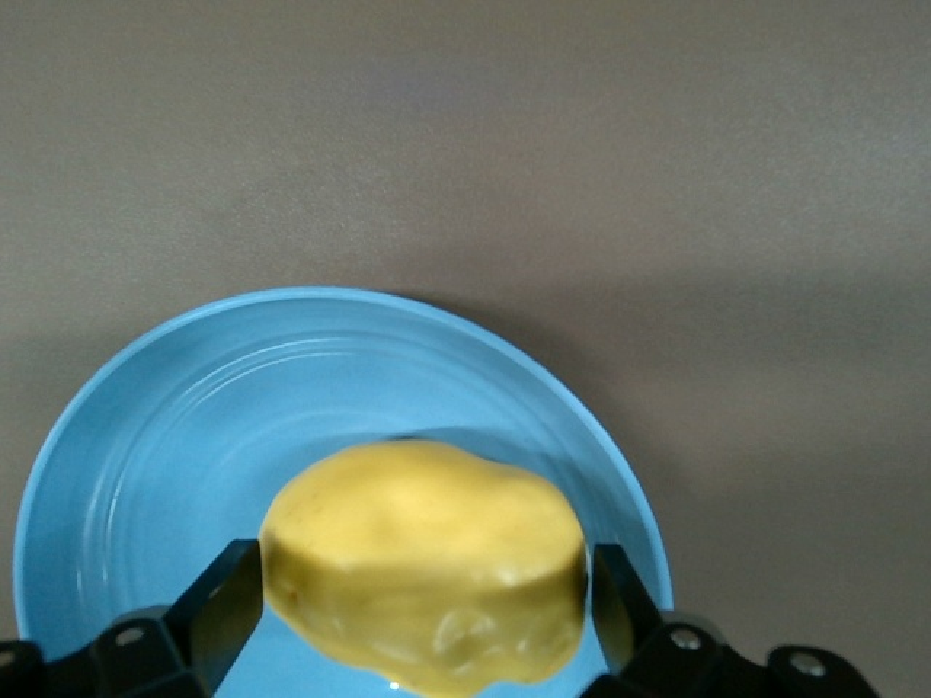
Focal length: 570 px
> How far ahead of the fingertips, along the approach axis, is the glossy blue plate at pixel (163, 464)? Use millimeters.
About 15 millimetres.
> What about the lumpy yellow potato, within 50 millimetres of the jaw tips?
Yes.
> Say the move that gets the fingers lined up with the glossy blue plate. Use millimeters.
85 millimetres to the left, then 23 millimetres up.
